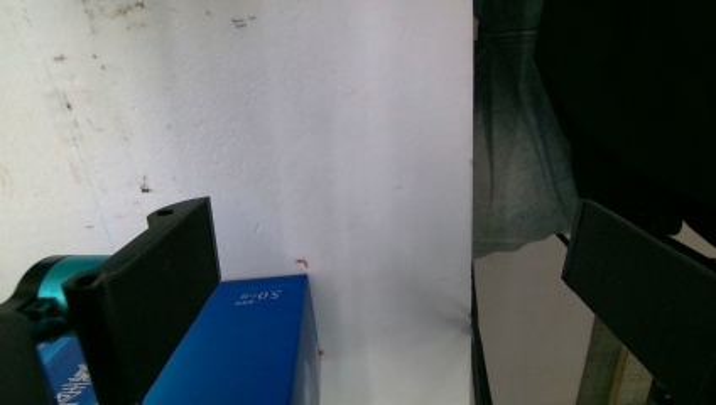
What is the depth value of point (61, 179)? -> Its depth is about 10.9 in.
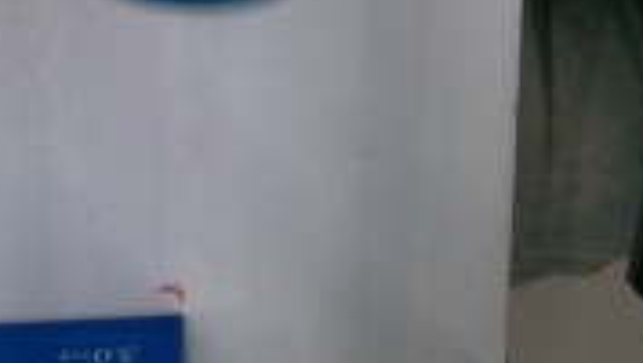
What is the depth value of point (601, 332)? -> Its depth is about 46.6 in.
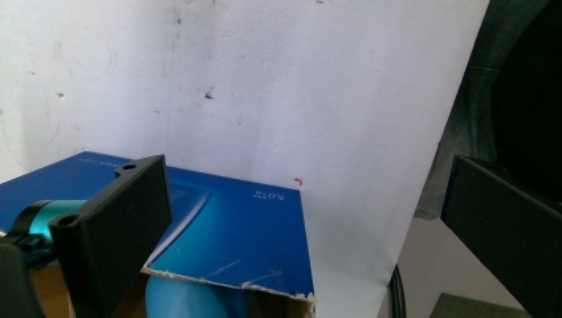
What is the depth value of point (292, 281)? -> Its depth is about 7.5 in.
